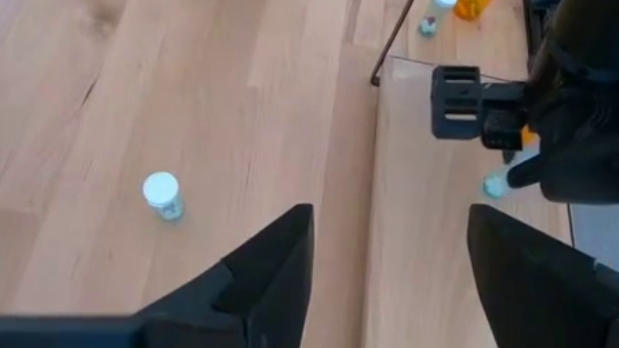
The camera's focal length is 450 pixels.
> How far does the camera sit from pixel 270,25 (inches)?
Roughly 19.8 in.
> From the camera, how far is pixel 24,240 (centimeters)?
Depth: 39.1 cm.
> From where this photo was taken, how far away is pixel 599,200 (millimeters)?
It's roughly 250 mm from the lens.
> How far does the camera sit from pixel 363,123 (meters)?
Close to 0.476 m.
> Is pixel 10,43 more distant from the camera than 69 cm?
no
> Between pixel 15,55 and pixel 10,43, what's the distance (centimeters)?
About 1.6 cm apart.
